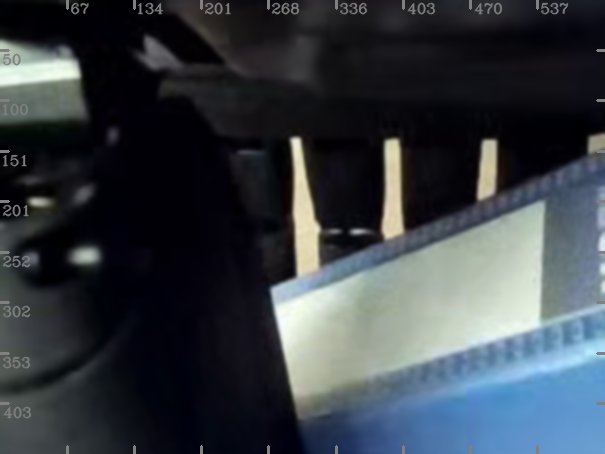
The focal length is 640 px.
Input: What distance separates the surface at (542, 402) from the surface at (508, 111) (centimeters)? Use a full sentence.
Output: Going straight from the surface at (542, 402) to the surface at (508, 111) covers 3.3 cm.
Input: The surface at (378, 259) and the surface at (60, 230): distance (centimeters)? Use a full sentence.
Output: A string stretched from the surface at (378, 259) to the surface at (60, 230) would measure 6.2 cm.
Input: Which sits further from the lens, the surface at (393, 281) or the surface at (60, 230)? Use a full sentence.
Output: Between the surface at (60, 230) and the surface at (393, 281), the one lying at greater depth is the surface at (393, 281).
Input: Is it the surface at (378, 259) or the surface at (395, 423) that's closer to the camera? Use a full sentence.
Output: When the surface at (378, 259) and the surface at (395, 423) are compared by distance to the camera, the closer is the surface at (395, 423).
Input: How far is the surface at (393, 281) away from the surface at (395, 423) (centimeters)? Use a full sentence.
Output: distance from the surface at (393, 281) to the surface at (395, 423) is roughly 2.5 cm
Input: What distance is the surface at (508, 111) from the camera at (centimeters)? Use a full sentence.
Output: The depth of the surface at (508, 111) is 7.4 cm.
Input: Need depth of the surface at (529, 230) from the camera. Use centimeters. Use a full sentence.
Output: The distance from the camera to the surface at (529, 230) is 8.0 cm.
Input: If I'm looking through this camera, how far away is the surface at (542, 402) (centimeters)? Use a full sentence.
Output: As far as I can tell, the surface at (542, 402) is 6.2 cm from the camera.
